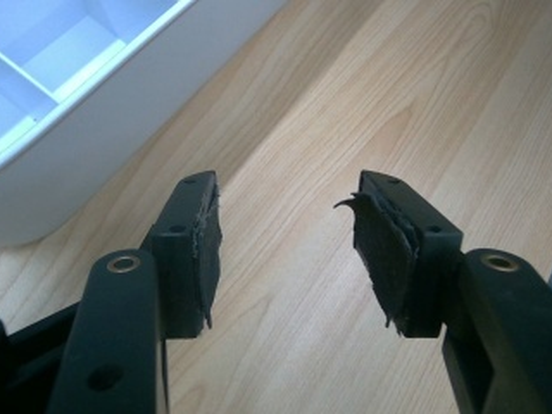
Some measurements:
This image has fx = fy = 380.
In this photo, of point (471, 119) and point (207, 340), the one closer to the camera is point (207, 340).
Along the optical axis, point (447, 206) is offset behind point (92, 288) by 0.150 m.
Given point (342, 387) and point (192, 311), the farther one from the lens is point (342, 387).
